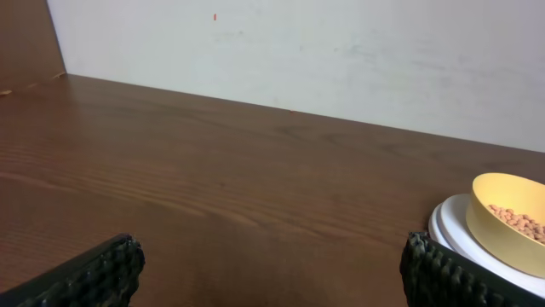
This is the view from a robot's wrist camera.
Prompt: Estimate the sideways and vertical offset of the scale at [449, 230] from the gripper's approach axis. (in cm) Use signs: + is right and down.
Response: 19.3, 13.7

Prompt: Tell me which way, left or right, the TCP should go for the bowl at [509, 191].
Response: right

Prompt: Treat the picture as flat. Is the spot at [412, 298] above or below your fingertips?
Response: below

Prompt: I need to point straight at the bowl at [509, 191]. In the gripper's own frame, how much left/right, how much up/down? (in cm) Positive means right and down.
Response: 27.7, 10.9

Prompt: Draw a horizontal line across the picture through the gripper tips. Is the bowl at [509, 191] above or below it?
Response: above

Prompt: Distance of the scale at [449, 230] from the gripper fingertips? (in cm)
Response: 28.8

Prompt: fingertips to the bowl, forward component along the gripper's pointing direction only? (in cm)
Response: 20.0

